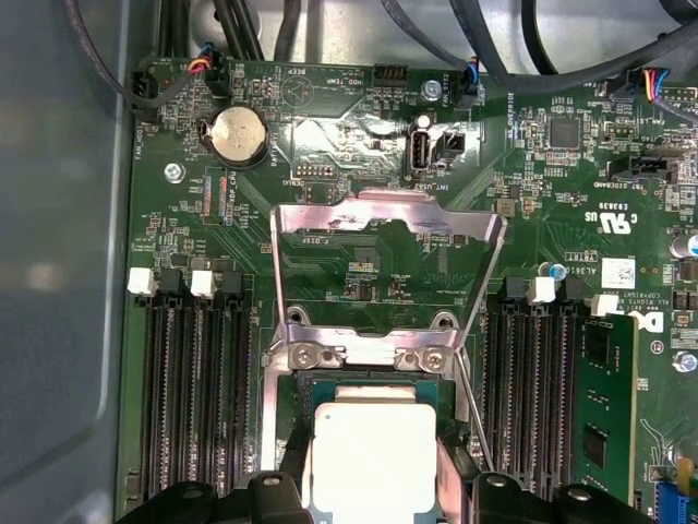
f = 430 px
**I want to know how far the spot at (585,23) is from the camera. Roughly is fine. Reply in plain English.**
The image puts the spot at (585,23) at a depth of 0.18 metres.

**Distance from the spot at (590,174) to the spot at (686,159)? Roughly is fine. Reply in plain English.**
The vector from the spot at (686,159) to the spot at (590,174) has a length of 0.04 metres.

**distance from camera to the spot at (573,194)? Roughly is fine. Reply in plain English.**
From the look of it, the spot at (573,194) is 0.16 metres from the camera.

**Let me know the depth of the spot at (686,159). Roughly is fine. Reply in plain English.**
From where the picture was taken, the spot at (686,159) is about 0.17 metres away.

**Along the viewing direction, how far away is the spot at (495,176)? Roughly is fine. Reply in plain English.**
The depth at the spot at (495,176) is 0.16 metres.

